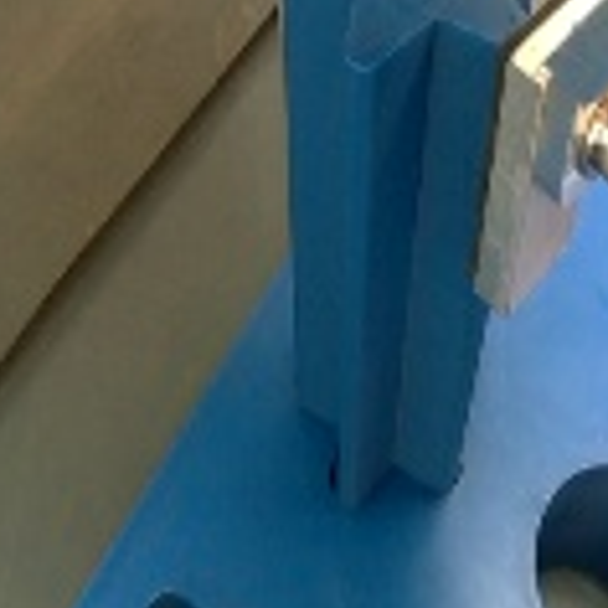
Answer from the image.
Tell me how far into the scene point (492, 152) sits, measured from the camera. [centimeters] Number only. 12
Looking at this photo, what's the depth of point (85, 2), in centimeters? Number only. 29
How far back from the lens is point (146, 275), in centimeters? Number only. 29
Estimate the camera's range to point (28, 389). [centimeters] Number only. 27
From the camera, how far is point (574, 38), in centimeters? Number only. 11
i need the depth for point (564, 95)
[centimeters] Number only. 11
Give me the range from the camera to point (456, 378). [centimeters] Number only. 16
